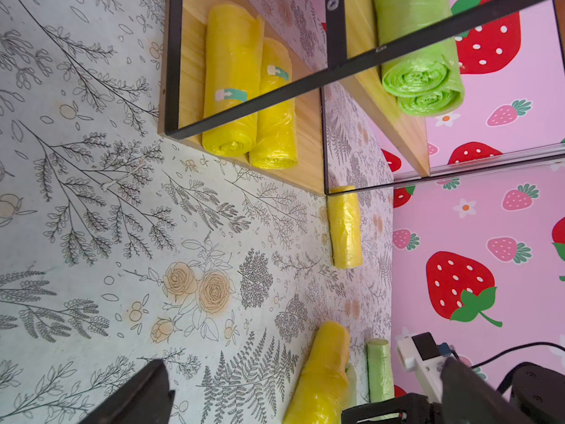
Operator: If the camera pans left, does the green roll at column 411, row 0 leave the frame earlier or later than whatever is at the centre right now? Format: JSON
Robot: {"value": "earlier"}
Operator: If I poke the green roll at column 411, row 0 on its left side, will it slide toward the centre of the photo? Format: JSON
Robot: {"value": "no"}
